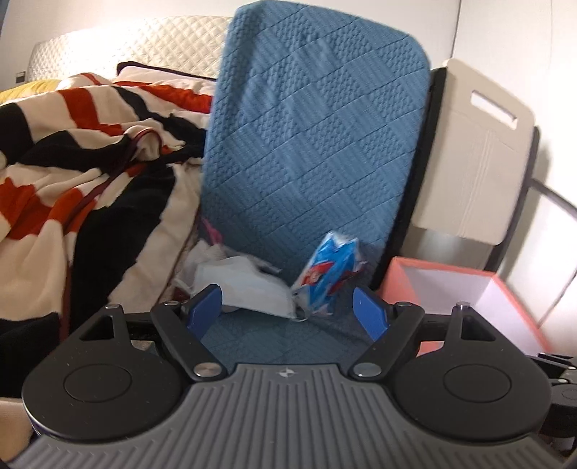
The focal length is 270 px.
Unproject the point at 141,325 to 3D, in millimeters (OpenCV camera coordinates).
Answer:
(-53, 35, 82)

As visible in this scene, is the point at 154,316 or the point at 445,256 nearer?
the point at 154,316

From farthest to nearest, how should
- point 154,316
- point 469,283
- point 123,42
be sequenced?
point 123,42, point 469,283, point 154,316

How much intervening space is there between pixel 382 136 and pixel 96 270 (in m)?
0.46

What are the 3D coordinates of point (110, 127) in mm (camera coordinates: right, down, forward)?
(-390, -219, 463)

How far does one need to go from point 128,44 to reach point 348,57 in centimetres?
129.0

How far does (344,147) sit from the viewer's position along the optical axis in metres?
0.43

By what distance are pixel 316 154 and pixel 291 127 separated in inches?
2.40

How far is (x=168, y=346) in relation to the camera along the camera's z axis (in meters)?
0.07

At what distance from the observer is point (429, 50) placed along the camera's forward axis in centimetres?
99.5

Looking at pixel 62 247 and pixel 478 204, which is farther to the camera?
pixel 478 204

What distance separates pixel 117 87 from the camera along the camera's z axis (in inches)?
21.93

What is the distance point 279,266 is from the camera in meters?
0.52

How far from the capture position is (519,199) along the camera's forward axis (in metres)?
0.47

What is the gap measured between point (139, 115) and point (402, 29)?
123.5 cm

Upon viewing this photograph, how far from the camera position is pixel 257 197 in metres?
0.47

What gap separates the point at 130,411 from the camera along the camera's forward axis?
0.132 ft

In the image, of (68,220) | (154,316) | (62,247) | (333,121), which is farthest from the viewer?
(333,121)

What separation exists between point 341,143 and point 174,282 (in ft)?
1.18

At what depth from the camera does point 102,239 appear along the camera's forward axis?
26.9 cm

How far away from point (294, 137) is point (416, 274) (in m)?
0.35

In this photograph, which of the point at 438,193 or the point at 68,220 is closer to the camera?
the point at 68,220

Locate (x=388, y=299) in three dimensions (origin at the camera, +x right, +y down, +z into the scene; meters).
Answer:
(0.186, 0.132, 0.468)
